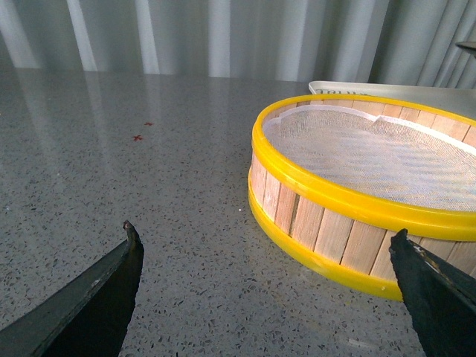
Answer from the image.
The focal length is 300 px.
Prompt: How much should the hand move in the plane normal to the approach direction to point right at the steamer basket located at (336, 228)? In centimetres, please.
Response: 5.1 cm to the right, 4.4 cm down.

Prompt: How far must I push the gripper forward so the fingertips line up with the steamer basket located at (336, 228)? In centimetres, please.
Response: 6.4 cm.

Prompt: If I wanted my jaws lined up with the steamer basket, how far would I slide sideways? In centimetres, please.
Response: 5.1 cm to the right.

